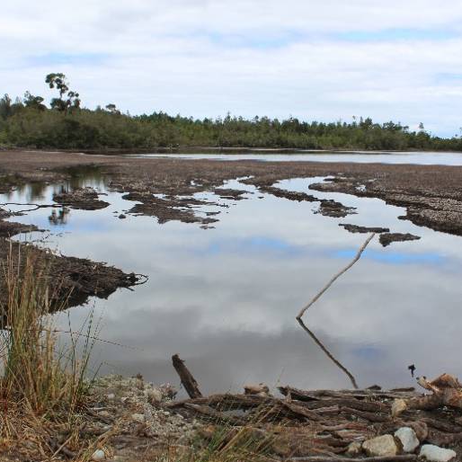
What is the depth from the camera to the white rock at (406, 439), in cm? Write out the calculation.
Edge pixels: (400, 427), (413, 451)
Real span across the view: about 20.5 cm
Apparent span = sqrt((413 - 400)^2 + (451 - 427)^2) = 27 px
Focal length: about 620 px
Distance from the camera = focal length * real span / apparent span = 620 * 20.5 / 27 = 470.7 cm
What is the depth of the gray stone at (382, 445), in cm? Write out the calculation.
Edge pixels: (363, 450), (397, 443)
Real span across the view: about 24.8 cm
Apparent span = sqrt((397 - 363)^2 + (450 - 443)^2) = 35 px
Distance from the camera = focal length * real span / apparent span = 620 * 24.8 / 35 = 439.3 cm
